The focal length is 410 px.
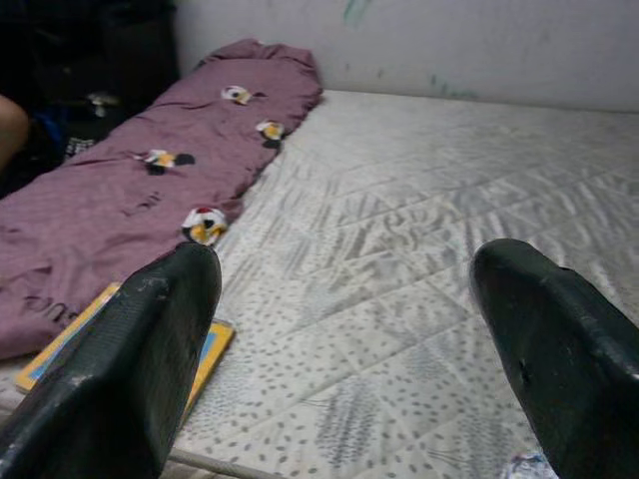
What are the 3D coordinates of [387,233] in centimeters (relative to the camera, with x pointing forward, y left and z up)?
(74.3, -12.3, 1.4)

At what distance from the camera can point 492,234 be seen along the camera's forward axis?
0.739 meters

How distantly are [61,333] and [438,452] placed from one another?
0.464 m

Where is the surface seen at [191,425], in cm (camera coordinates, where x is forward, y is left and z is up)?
(44.8, 14.3, -20.4)

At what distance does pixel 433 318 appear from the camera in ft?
1.869

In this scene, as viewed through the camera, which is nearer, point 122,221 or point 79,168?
point 122,221

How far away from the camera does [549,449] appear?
72mm

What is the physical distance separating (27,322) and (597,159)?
1.211 meters

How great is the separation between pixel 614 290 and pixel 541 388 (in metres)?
0.682

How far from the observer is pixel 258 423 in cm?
44.8

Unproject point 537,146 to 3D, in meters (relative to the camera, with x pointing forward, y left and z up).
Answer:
(1.073, -0.577, 0.252)

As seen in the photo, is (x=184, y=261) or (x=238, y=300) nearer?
(x=184, y=261)

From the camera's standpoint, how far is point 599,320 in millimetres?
62

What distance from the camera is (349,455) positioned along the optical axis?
0.417 meters

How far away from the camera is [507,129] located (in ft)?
3.856

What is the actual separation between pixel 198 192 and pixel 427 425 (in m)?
0.606

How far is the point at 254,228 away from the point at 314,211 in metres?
0.125

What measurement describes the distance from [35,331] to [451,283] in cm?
57.1

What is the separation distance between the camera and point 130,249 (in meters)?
0.663

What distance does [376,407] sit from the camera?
1.509 ft

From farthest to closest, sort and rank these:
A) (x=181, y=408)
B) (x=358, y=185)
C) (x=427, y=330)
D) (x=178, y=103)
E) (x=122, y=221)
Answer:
(x=178, y=103) > (x=358, y=185) > (x=122, y=221) > (x=427, y=330) > (x=181, y=408)

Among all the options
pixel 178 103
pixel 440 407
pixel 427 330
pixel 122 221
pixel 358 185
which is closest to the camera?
pixel 440 407

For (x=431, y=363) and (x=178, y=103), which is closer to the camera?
(x=431, y=363)
